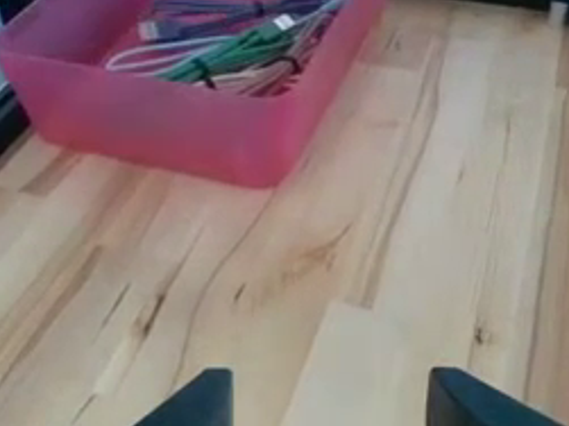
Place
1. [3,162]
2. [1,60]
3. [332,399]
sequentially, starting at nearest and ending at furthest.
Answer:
[332,399], [1,60], [3,162]

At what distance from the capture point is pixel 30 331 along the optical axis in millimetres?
358

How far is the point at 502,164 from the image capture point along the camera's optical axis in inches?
17.32

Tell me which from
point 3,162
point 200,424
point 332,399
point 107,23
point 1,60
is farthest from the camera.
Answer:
point 107,23

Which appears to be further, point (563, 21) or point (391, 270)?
point (563, 21)

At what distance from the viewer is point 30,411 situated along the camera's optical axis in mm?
323

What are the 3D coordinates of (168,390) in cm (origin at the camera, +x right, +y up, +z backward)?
(-5.3, -8.2, -33.0)

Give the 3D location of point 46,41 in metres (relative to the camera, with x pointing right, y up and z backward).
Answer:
(-0.149, 0.106, -0.465)

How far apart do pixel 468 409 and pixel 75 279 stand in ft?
1.06

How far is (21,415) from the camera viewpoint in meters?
0.32

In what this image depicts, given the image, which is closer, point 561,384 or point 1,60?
point 561,384

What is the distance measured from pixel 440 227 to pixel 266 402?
144mm

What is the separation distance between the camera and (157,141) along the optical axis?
42.5 cm

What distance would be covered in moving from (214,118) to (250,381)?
14.5 centimetres

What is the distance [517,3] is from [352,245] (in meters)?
0.29

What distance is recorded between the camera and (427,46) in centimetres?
53.9

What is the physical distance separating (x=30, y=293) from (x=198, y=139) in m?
0.12

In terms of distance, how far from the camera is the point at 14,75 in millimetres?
427

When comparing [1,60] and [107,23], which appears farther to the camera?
[107,23]

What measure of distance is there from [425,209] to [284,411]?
0.495 ft

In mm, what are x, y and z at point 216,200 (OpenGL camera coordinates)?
(-39, 6, -424)

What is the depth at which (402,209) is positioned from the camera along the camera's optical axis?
1.360ft

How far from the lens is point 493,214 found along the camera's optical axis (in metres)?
0.41
